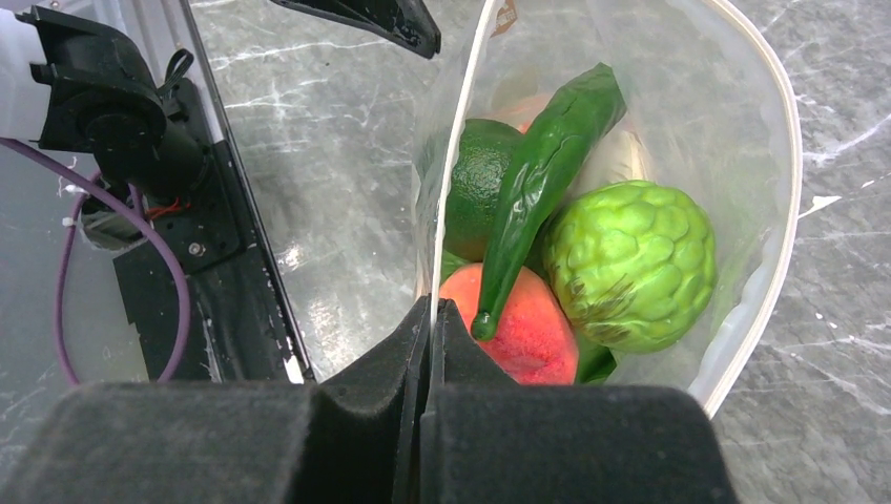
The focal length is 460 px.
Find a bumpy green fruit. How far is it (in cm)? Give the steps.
Pixel: (632, 263)
Edges: (603, 186), (662, 349)
Size in the image = √((662 − 603)² + (349 − 186)²) = 173 px
Physical size ≈ 6.7 cm
Distance from the camera = focal length × physical size ÷ size in the image = 460 × 6.7 ÷ 173 = 17.8 cm
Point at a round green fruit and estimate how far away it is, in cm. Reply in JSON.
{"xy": [479, 188], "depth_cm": 18.9}
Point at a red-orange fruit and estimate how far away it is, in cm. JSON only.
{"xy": [524, 327], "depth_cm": 16.8}
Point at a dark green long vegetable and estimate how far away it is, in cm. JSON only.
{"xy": [540, 168], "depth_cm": 16.9}
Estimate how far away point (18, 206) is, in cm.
42.9
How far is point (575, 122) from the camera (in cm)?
18.0
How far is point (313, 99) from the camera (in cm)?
43.2
